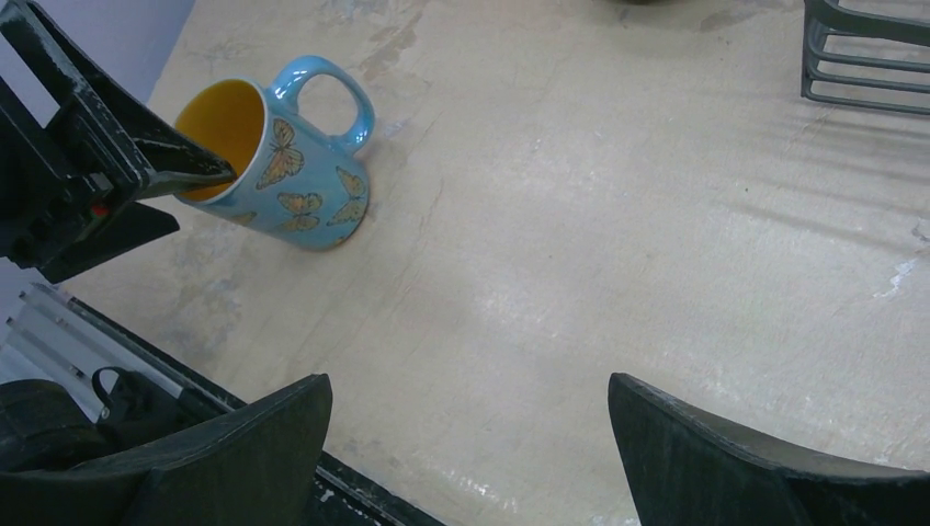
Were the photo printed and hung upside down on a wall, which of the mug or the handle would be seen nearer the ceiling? the mug
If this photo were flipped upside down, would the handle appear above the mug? no
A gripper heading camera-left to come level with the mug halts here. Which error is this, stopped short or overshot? stopped short
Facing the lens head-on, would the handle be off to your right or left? right
